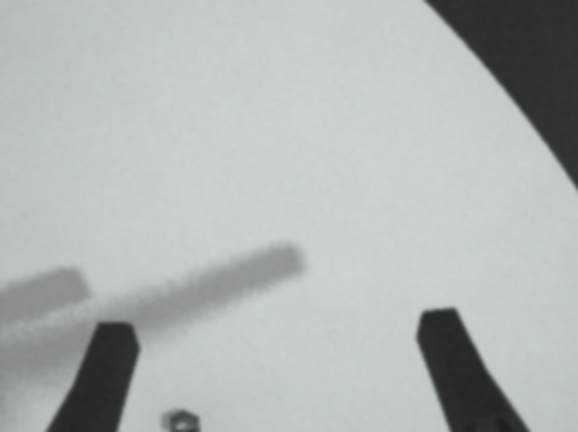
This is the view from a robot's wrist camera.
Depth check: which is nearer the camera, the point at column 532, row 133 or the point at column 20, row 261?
the point at column 20, row 261

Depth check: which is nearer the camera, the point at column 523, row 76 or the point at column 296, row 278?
the point at column 296, row 278

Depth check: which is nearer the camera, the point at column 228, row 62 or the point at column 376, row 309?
the point at column 228, row 62

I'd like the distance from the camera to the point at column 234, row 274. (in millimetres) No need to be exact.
127 mm

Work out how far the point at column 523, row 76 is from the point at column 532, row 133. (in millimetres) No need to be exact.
1090 mm

